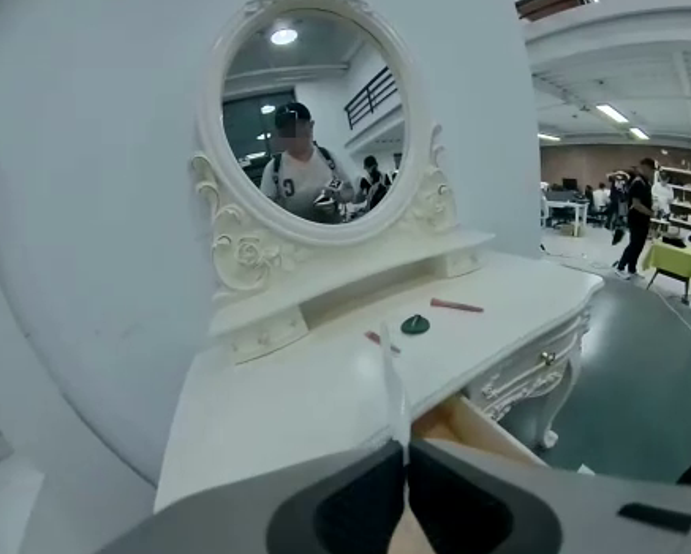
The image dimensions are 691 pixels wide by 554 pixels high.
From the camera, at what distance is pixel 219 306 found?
54.8 cm

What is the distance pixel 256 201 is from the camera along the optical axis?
525 mm

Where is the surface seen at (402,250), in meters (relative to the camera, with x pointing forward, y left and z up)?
(0.622, -0.147, 0.071)

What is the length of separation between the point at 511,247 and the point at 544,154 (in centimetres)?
553.0

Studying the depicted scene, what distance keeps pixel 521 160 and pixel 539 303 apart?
2.416 ft

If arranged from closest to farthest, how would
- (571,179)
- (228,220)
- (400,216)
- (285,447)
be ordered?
1. (285,447)
2. (228,220)
3. (400,216)
4. (571,179)

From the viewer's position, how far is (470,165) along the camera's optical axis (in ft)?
2.29

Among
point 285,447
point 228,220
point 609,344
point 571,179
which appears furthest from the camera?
point 571,179

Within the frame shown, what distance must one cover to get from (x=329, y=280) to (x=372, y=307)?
0.12 metres

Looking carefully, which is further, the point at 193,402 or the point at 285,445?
the point at 193,402

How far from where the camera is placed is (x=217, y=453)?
0.885 ft

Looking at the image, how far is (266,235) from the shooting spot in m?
0.55

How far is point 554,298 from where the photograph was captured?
37.9 cm

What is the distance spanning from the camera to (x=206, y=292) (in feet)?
1.90

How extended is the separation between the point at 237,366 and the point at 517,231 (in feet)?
3.54

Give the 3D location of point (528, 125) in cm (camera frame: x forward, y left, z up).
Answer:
(76.5, -71.5, 68.3)

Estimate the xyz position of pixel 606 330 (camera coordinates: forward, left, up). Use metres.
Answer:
(1.193, -2.085, -0.336)

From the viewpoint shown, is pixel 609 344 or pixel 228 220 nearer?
pixel 228 220

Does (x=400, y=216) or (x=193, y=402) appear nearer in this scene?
(x=193, y=402)

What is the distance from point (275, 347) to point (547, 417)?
0.94 metres

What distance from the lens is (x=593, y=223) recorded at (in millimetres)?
3738

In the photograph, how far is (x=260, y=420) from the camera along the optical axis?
313 millimetres

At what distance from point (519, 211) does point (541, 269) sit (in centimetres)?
44.1
